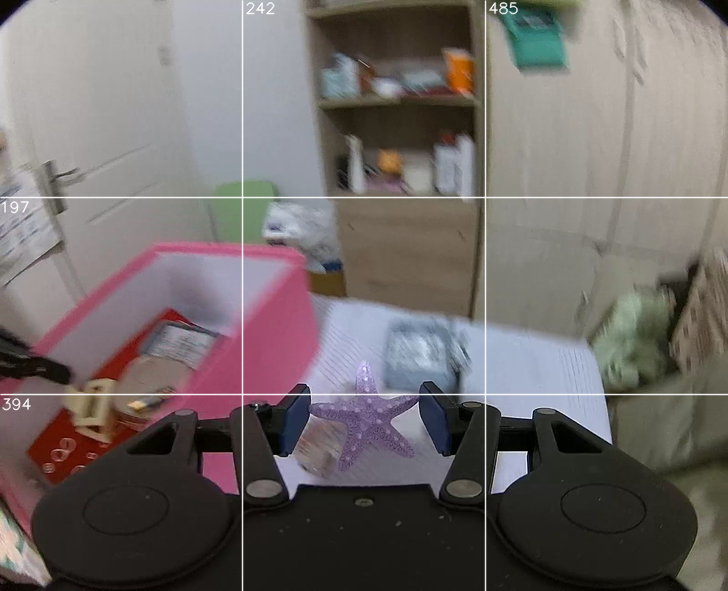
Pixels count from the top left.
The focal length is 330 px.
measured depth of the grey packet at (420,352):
32 centimetres
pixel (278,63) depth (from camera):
111 centimetres
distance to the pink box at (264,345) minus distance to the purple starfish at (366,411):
10 centimetres
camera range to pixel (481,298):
109 centimetres
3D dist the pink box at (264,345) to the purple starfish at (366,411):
13 centimetres
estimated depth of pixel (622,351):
81 centimetres
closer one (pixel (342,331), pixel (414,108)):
pixel (342,331)
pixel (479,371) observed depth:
32 centimetres
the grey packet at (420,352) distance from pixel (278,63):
142 centimetres
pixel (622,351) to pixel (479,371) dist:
83 centimetres
